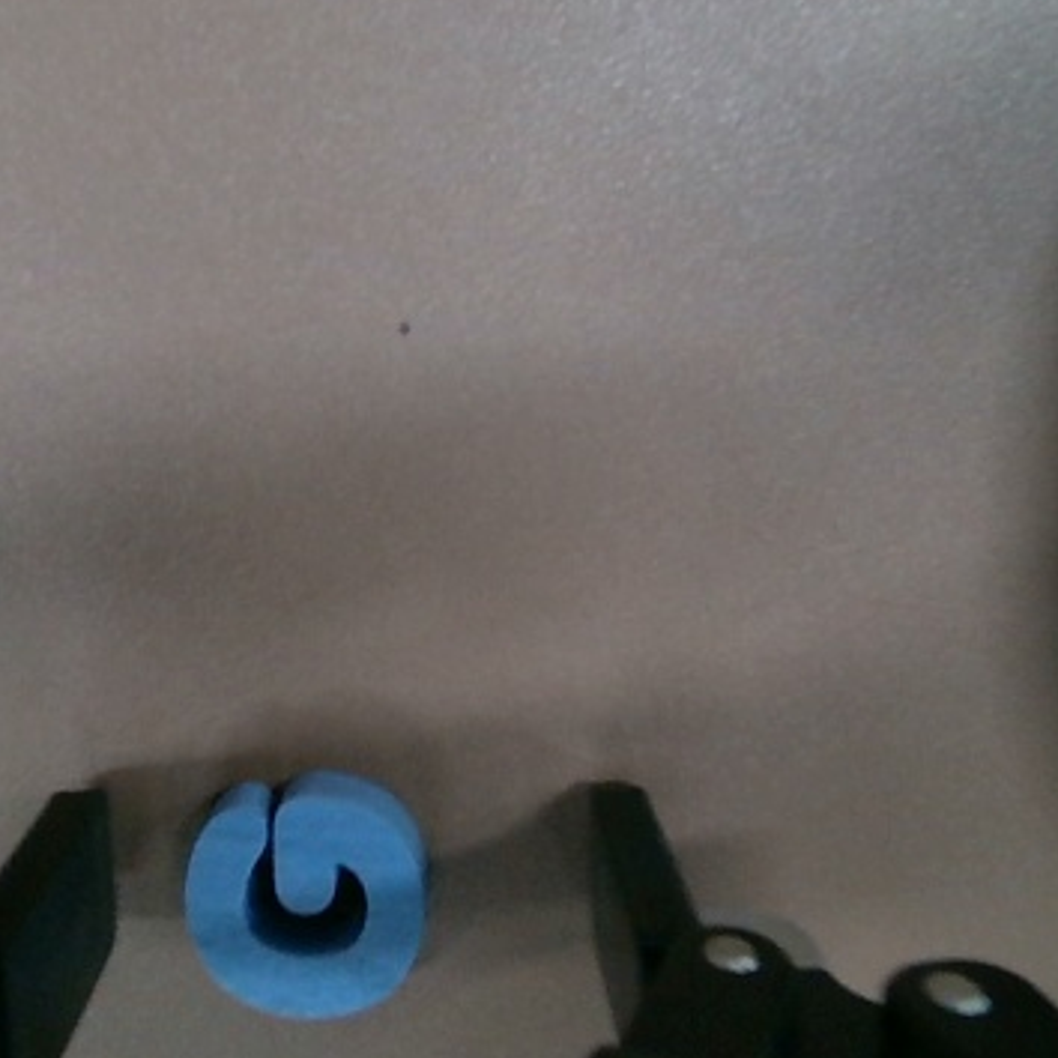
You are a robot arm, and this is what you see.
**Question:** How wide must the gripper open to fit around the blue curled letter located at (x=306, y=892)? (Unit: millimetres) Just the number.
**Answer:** 32

